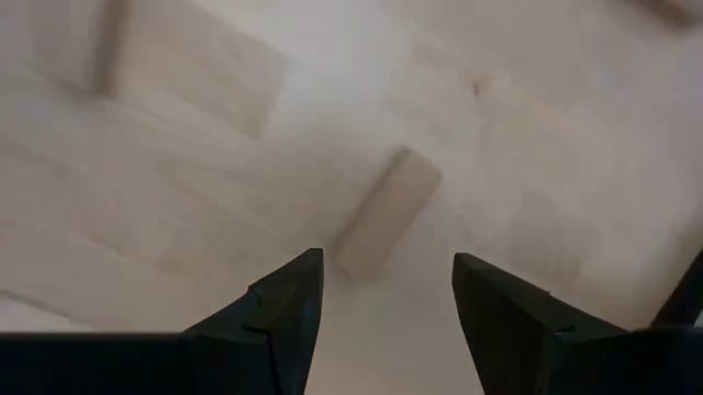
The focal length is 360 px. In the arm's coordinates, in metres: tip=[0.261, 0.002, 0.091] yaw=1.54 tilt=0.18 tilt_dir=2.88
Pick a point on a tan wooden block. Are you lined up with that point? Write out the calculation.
Tan wooden block: at (406, 185)
Where the gripper would land: (364, 199)
Gap right in the image ≈ 0.025 m
Gap up in the image ≈ 0.008 m
Image right, in the arm's axes = (cos(yaw), sin(yaw)) = (cos(1.54), sin(1.54)) = (0.031, 1.000)
Image up, in the arm's axes = (-sin(yaw), cos(yaw)) = (-1.000, 0.031)
Move = gap right × image right + gap up × image up = 0.025 × (0.031, 1.000) + 0.008 × (-1.000, 0.031) = (-0.007, 0.025) m
New position = tip + move = (0.261, 0.002) + (-0.007, 0.025) = (0.254, 0.027) m
Distance to move = √((-0.007)² + 0.025²) = 0.026 m
Lined up (within 0.02 m)? 0.026 ≥ 0.02, so no
